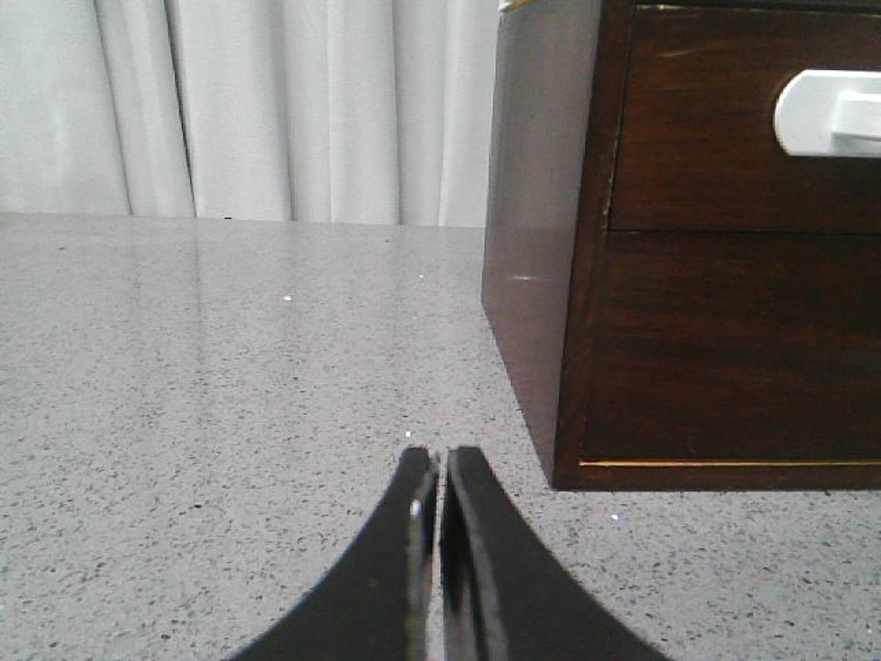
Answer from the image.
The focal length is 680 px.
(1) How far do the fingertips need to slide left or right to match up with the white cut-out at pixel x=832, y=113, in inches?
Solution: 5.6 in to the right
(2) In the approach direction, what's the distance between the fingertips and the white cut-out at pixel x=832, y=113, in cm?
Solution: 15.4 cm
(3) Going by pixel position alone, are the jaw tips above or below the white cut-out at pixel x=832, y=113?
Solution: below
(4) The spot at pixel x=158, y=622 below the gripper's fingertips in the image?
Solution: yes
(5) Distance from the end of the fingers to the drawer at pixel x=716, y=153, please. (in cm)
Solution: 19.1 cm
